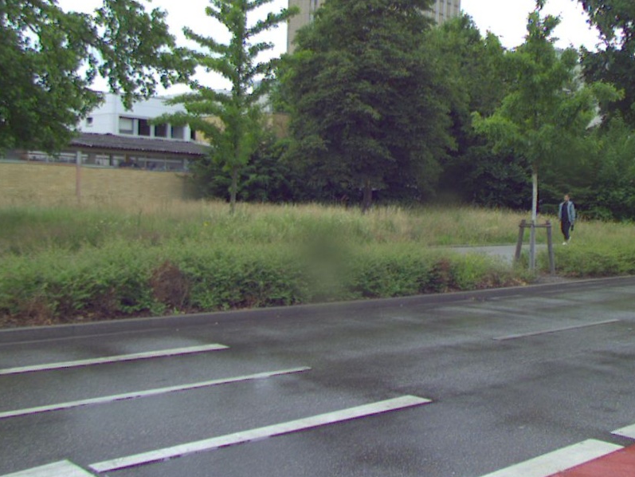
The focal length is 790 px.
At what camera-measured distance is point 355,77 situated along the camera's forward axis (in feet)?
92.3

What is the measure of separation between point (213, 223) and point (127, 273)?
33.3 ft

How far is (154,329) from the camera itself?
9766 millimetres

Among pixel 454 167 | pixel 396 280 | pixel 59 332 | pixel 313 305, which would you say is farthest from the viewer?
pixel 454 167

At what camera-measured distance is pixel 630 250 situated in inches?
735

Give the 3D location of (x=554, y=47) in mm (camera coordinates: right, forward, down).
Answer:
(4945, 16339, -3833)

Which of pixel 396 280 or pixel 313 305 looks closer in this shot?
pixel 313 305

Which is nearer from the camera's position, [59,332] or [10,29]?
[59,332]

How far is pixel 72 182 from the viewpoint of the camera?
103 feet

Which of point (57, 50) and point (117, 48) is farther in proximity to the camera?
point (117, 48)

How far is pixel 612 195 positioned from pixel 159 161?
20762 mm

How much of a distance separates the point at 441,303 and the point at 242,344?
12.8ft

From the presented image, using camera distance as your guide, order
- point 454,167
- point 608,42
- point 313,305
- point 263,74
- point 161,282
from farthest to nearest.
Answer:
point 608,42
point 454,167
point 263,74
point 313,305
point 161,282

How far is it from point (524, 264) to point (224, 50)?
450 inches

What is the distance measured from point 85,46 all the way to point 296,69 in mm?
10018

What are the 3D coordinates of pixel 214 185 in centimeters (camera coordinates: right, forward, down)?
(-450, 3466, -224)

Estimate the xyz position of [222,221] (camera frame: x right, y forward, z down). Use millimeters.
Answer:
(-2476, 20695, -431)

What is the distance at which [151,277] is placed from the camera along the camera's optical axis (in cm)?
1033

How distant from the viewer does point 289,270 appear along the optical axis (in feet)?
38.7

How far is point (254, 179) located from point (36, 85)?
16.7m

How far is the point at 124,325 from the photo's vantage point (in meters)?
9.64

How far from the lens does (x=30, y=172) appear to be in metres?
30.2

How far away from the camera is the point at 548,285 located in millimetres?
15640
